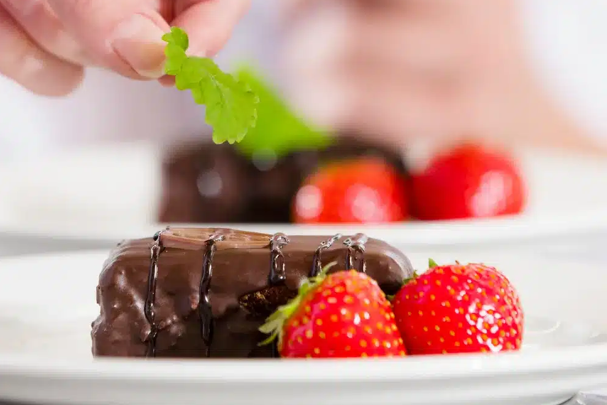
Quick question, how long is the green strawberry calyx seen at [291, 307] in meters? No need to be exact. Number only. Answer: 0.03
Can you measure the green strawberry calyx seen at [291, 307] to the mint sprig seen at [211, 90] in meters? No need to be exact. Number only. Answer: 0.06
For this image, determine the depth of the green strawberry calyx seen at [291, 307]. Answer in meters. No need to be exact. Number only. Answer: 0.39
